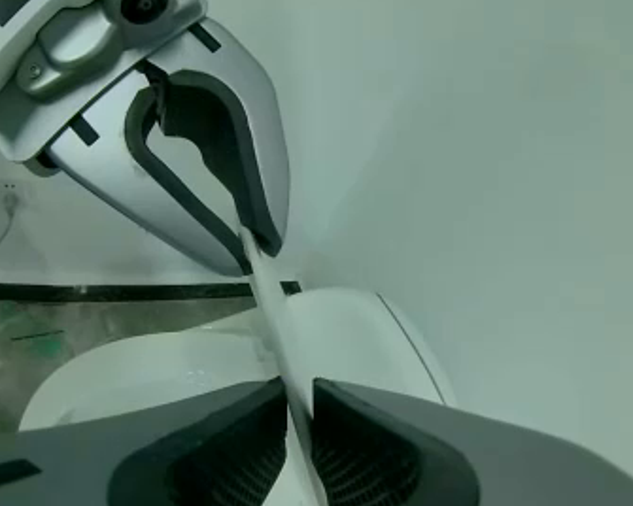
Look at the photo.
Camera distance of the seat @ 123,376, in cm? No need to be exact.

37 centimetres or so.

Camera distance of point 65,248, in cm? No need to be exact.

61 centimetres or so.

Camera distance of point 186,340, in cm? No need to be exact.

44 centimetres or so.

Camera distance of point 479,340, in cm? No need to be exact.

57 centimetres or so.

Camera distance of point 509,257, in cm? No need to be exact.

52 centimetres or so.

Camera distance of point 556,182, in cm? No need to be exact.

44 centimetres or so.

